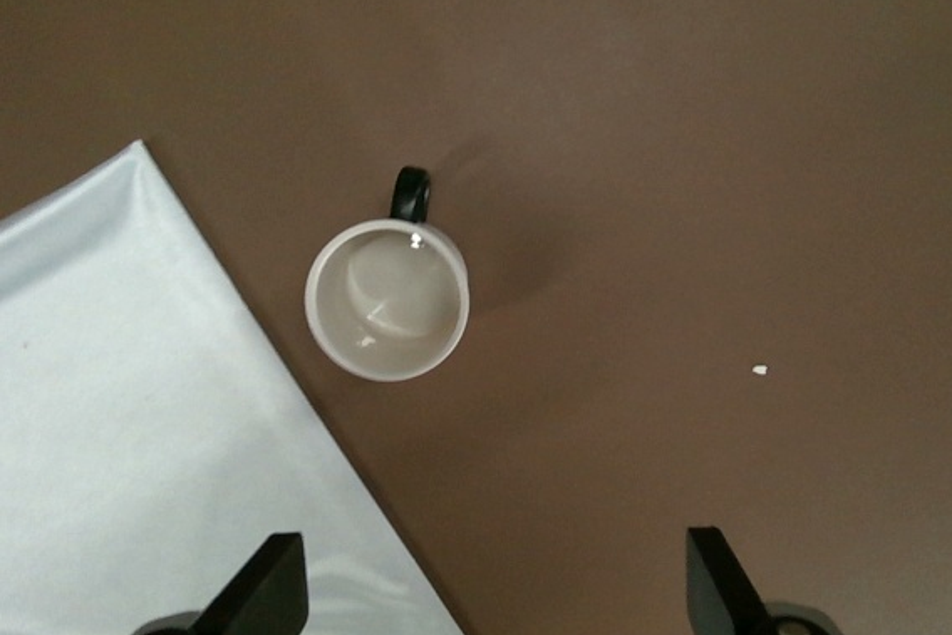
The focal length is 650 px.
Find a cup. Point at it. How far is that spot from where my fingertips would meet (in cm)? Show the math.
Where the fingertips would meet: at (497, 540), depth ≈ 16.4 cm
Cup: at (389, 280), depth ≈ 46.3 cm
Forward = object depth − fingertip depth = 46.3 − 16.4 = 29.9 cm
Right of the fingertips ≈ -9.7 cm
Down from the fingertips ≈ -7.7 cm
Total distance = √(forward² + right² + down²) = √(29.9² + (-9.7)² + (-7.7)²) = 32.4 cm
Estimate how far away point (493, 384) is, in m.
0.49
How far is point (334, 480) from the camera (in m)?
0.49
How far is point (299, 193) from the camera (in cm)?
45.4
